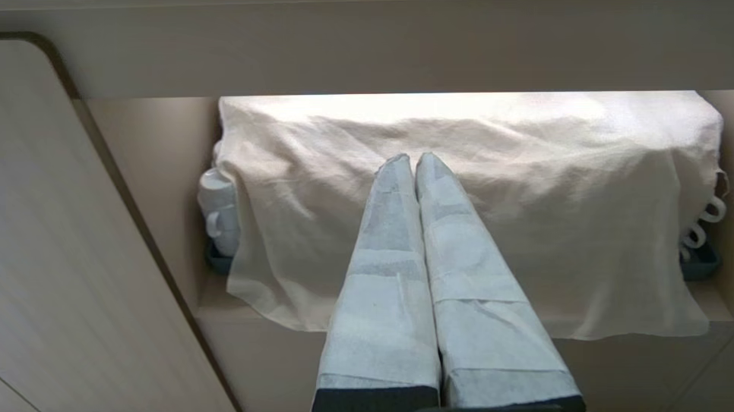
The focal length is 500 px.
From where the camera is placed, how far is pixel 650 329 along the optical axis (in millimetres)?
723

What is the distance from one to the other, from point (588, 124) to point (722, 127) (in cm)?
18.8

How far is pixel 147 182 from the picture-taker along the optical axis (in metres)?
0.613

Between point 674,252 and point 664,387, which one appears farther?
point 664,387

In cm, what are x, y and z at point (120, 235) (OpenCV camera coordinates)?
(-30.1, 3.6, 60.9)

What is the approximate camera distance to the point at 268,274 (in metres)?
0.765

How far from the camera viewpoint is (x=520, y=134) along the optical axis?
0.731 m

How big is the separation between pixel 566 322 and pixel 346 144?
41.7cm

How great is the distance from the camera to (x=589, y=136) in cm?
70.2

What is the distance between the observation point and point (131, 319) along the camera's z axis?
74.4cm

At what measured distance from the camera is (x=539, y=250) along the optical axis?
0.719 meters

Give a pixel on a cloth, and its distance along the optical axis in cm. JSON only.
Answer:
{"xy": [568, 184], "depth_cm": 68.5}

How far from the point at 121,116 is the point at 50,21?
0.135m

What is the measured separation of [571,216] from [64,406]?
1008 mm

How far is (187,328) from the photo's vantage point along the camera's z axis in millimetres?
752

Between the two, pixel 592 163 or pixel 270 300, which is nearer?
pixel 592 163

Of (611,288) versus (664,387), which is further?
(664,387)

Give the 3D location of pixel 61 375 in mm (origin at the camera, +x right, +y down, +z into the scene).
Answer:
(-548, 306, 895)
